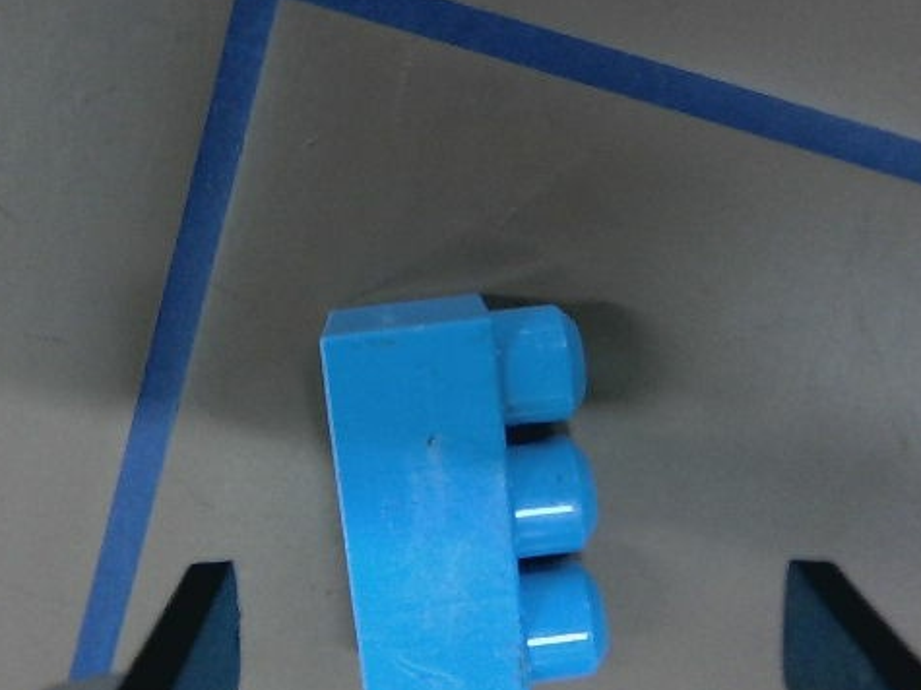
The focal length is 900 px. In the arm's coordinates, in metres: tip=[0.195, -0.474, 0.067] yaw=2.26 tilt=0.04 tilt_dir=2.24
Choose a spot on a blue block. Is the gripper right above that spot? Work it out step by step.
Blue block: pixel (443, 526)
Going straight down, the gripper lands at: (498, 501)
Error right in the image ≈ -0.012 m
Error up in the image ≈ -0.005 m
Image right, in the arm's axes = (cos(yaw), sin(yaw)) = (cos(2.26), sin(2.26)) = (-0.636, 0.772)
Image up, in the arm's axes = (-sin(yaw), cos(yaw)) = (-0.772, -0.636)
Move = error right * image right + error up * image up = -0.012 * (-0.636, 0.772) + (-0.005) * (-0.772, -0.636) = (0.011, -0.006) m
Goal = tip + move = (0.195, -0.474) + (0.011, -0.006) = (0.206, -0.480) m
Length of the move = sqrt(0.011^2 + (-0.006)^2) = 0.013 m
Lined up (within 0.02 m)? 0.013 < 0.02, so yes
